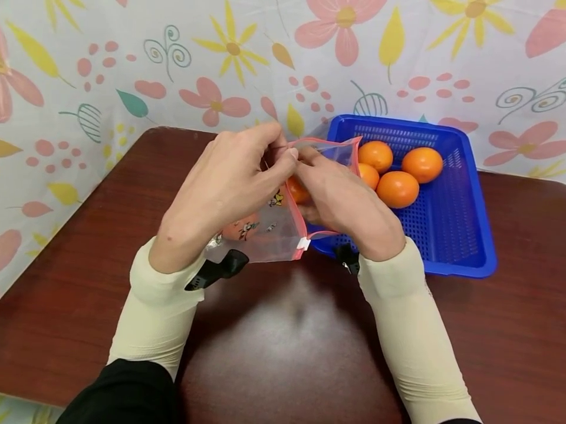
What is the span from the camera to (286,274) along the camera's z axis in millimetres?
484

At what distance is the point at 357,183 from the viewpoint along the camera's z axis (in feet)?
1.003

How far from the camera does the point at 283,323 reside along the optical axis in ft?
1.410

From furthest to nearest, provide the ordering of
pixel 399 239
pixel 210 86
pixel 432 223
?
pixel 210 86 → pixel 432 223 → pixel 399 239

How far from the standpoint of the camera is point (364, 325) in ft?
1.400

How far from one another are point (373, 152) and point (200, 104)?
0.390 meters

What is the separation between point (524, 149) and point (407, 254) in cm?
45.1

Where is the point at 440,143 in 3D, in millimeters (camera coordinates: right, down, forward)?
(318, -154, 541)

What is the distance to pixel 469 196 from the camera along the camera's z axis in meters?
0.438

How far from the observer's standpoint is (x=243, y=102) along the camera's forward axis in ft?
1.933

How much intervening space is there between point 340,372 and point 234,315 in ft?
0.588

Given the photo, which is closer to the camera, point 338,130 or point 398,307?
point 398,307

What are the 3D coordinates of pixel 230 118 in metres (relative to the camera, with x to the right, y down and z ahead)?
(-0.116, -0.235, 0.643)

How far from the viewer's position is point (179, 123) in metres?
0.702

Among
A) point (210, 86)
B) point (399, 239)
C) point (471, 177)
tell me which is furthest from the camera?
point (210, 86)

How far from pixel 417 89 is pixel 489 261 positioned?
34.4 cm

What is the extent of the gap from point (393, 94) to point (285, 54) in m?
0.209

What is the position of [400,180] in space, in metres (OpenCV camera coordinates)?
(0.216, -0.065, 0.501)

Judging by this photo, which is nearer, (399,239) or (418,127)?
(399,239)

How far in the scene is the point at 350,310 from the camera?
0.441m

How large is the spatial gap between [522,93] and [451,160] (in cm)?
15.2

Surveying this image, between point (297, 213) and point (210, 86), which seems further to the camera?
point (210, 86)

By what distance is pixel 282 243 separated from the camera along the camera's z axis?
0.308 metres
